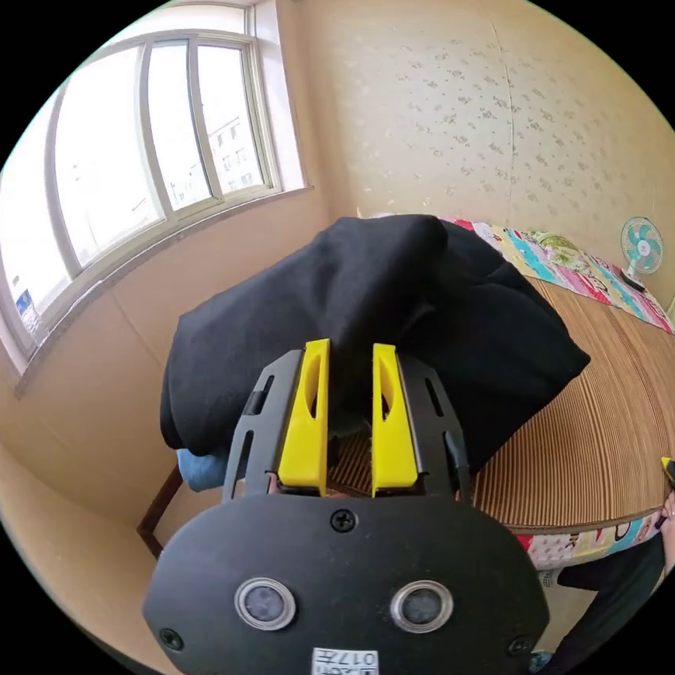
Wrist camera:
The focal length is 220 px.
Give an estimate of the distance between pixel <351, 159> and pixel <220, 199>.
(A) 333.2 cm
(B) 92.4 cm
(C) 175.5 cm
-> B
Is pixel <406, 510> nearer to the camera than pixel <461, 203>, or the other way round?
(A) pixel <461, 203>
(B) pixel <406, 510>
-> B
In three-dimensional space, how far apart are pixel <463, 175> and pixel <343, 207>?
(A) 89.4 cm
(B) 58.0 cm
-> A
